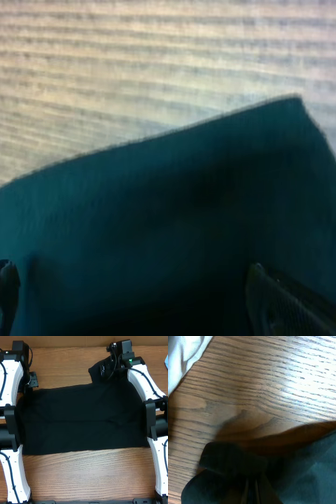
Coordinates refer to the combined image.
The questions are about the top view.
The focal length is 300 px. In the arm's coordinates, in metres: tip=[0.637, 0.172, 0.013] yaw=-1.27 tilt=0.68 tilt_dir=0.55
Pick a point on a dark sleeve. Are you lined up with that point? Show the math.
Dark sleeve: pixel (163, 205)
Where the gripper would land, going straight down: (138, 273)
Error right in the picture ≈ 0.009 m
Error up in the picture ≈ 0.023 m
Picture right, in the arm's axes = (cos(yaw), sin(yaw)) = (cos(-1.27), sin(-1.27)) = (0.296, -0.955)
Picture up, in the arm's axes = (-sin(yaw), cos(yaw)) = (0.955, 0.296)
Move = error right · picture right + error up · picture up = 0.009 · (0.296, -0.955) + 0.023 · (0.955, 0.296) = (0.025, -0.002) m
New position = tip + move = (0.637, 0.172) + (0.025, -0.002) = (0.662, 0.170) m
Length of the move = √(0.025² + (-0.002)²) = 0.025 m
Lined up (within 0.02 m)? 0.025 ≥ 0.02, so no
